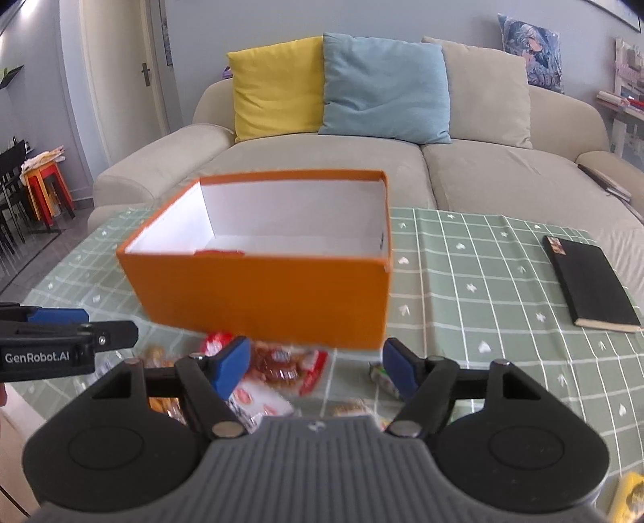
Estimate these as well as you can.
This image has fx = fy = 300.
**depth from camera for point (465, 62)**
Approximately 78 cm.

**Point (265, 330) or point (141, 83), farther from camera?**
Point (141, 83).

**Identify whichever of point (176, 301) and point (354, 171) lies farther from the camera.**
Point (354, 171).

